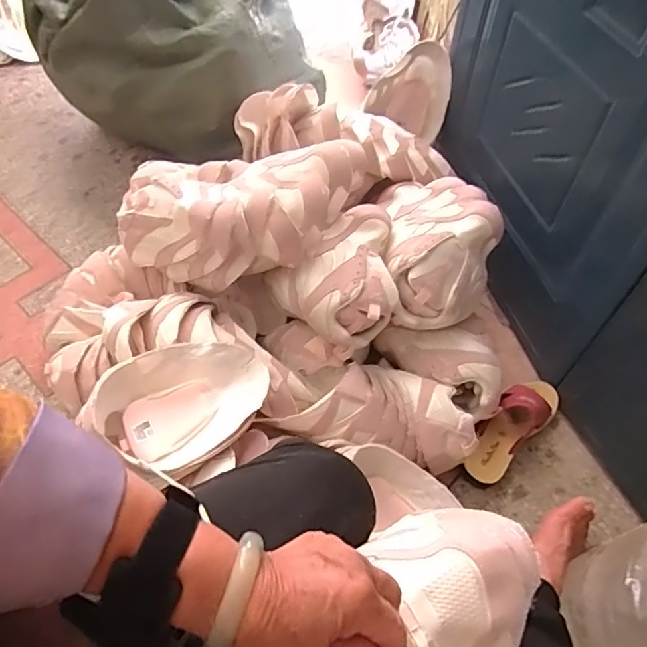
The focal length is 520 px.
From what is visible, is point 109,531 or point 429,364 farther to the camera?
point 429,364

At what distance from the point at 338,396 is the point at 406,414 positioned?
0.11m

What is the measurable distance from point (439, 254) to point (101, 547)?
0.63m

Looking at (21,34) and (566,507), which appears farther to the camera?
(21,34)

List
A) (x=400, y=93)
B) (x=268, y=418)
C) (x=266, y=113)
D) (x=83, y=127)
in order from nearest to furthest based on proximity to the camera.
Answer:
1. (x=268, y=418)
2. (x=266, y=113)
3. (x=400, y=93)
4. (x=83, y=127)

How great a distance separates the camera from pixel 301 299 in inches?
30.19

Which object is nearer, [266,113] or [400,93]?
[266,113]

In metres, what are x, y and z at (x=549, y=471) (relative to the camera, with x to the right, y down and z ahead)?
(0.367, 0.240, 0.838)

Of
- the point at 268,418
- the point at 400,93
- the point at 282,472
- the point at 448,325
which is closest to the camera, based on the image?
the point at 282,472

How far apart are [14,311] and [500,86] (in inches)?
39.14

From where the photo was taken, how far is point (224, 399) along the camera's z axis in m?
0.69

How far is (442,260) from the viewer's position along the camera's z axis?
76.9cm

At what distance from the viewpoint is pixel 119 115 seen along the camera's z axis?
1.13m

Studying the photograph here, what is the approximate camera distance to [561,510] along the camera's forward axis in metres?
0.74

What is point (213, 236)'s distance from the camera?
742mm

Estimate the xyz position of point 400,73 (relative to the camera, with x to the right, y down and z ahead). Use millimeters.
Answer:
(156, -503, 1040)

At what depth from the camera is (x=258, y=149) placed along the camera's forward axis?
1.02m

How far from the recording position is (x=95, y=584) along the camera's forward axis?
0.842 feet

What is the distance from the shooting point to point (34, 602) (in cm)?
25.7

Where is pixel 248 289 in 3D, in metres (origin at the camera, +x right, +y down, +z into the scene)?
(-0.141, -0.063, 0.964)

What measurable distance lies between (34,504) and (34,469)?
0.02 metres

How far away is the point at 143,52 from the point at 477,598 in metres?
1.02

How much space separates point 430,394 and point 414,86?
2.155 ft
